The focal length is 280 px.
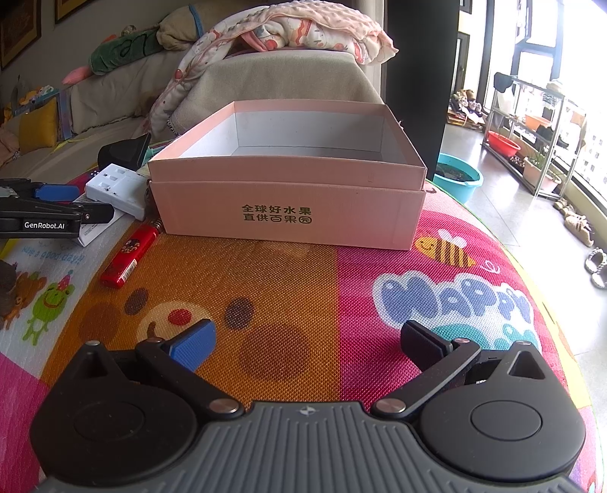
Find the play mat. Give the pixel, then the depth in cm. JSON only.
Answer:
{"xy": [304, 303], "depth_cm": 16.8}

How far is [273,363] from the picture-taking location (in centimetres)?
13.9

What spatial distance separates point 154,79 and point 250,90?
854 mm

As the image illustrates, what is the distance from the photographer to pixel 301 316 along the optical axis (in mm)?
161

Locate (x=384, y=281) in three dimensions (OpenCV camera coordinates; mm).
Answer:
(51, 17, 181)

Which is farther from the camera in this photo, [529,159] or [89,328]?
[529,159]

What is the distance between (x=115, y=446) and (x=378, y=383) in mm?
122

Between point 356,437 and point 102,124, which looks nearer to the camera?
point 356,437

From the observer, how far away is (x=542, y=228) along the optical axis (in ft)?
3.894

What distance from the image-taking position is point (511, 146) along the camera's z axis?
5.858ft

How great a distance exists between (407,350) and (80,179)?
474mm

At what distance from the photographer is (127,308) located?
6.36 inches

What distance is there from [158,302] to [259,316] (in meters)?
0.071

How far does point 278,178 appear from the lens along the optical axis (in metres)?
0.175

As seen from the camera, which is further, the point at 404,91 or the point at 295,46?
the point at 404,91

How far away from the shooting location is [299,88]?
37.9 cm

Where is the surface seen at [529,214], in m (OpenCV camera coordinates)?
(1.315, -0.243, 1.281)

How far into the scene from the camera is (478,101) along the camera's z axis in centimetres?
263.7
